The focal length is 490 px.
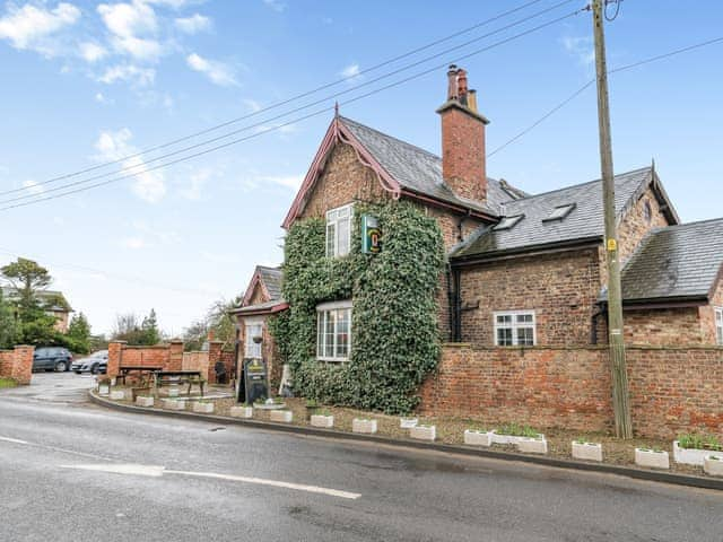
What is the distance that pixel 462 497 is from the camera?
617 cm

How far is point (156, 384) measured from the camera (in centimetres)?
1691

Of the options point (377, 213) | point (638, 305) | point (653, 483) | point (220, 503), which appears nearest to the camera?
point (220, 503)

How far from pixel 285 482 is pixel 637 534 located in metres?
4.19

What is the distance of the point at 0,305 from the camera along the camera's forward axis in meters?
33.5

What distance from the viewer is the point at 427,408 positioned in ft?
41.9

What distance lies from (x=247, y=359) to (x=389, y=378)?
15.7 ft

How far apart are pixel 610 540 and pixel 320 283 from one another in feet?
40.3

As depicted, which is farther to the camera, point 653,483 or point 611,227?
point 611,227

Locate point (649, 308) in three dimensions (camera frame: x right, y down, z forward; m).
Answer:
(6.74, 0.89, 11.52)

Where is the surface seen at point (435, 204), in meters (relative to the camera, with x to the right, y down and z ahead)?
(2.28, -2.04, 15.16)

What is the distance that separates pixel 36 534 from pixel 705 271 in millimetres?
13312

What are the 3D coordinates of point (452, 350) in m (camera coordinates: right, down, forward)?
(2.31, 2.03, 12.50)

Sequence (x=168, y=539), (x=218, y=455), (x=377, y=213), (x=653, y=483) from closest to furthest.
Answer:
(x=168, y=539) → (x=653, y=483) → (x=218, y=455) → (x=377, y=213)

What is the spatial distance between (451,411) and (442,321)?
10.4 ft

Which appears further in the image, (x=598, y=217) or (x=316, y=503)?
(x=598, y=217)

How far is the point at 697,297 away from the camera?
10.7m

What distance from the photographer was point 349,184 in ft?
53.8

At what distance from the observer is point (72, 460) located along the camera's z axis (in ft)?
25.7

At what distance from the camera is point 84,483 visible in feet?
21.3

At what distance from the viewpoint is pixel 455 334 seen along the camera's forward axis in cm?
1505

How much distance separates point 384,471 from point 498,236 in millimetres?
9997

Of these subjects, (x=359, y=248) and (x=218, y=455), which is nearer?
(x=218, y=455)
